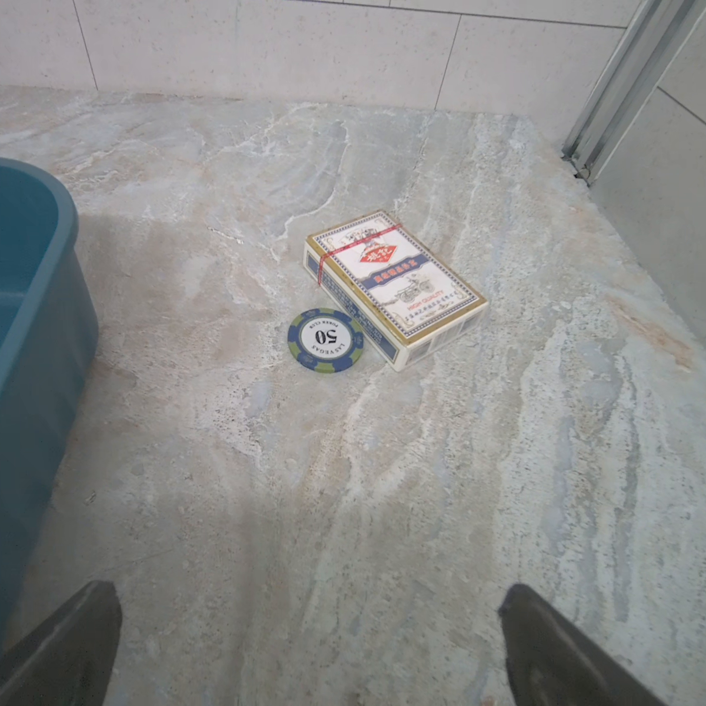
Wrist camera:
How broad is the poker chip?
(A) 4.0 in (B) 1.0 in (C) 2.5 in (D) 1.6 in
D

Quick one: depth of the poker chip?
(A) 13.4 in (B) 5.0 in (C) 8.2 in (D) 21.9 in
C

